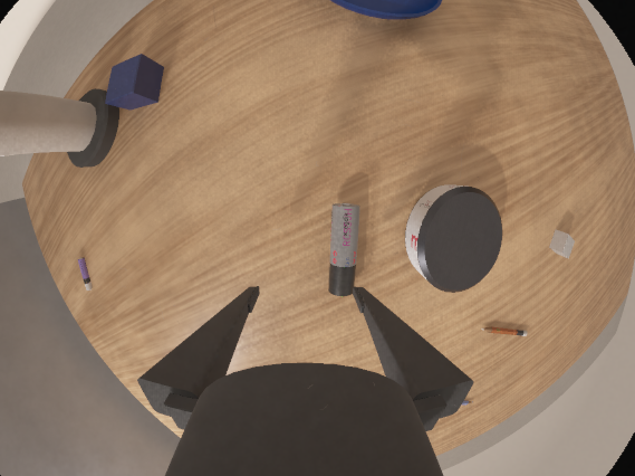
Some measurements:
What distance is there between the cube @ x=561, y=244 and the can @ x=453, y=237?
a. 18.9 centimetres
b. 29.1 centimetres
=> a.
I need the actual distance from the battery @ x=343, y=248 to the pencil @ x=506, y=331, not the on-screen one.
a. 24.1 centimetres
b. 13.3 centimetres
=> a.
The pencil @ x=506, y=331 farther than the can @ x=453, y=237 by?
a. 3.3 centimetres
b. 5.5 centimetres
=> b.
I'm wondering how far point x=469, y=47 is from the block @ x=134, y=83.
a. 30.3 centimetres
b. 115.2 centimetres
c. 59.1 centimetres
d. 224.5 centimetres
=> a.
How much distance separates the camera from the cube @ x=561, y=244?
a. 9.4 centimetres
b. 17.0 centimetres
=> b.
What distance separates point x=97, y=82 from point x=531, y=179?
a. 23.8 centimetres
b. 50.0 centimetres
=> b.
